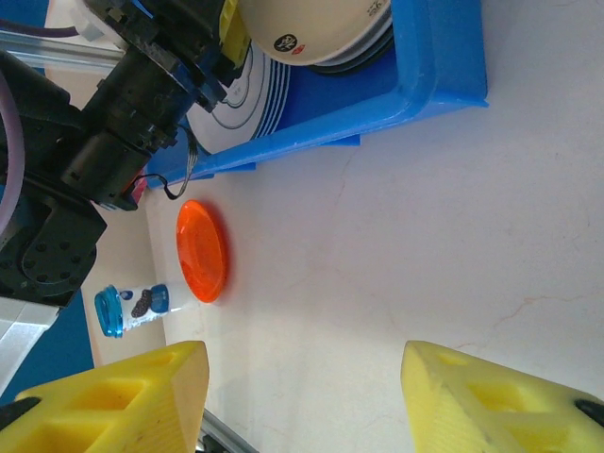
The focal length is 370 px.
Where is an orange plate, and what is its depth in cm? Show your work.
Position in the image: (200, 245)
Opposite edges: (192, 200), (210, 302)
Size in the image = √((210 − 192)² + (302 − 200)²) = 104 px
Real size ≈ 14.7 cm
Depth = focal length × real size ÷ size in the image = 370 × 14.7 ÷ 104 = 52.3 cm
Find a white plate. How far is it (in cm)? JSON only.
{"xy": [298, 32], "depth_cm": 27.6}
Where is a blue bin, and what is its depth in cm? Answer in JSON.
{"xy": [432, 75], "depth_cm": 15.7}
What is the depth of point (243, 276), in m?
0.481
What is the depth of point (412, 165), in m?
0.268
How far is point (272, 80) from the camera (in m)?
0.320
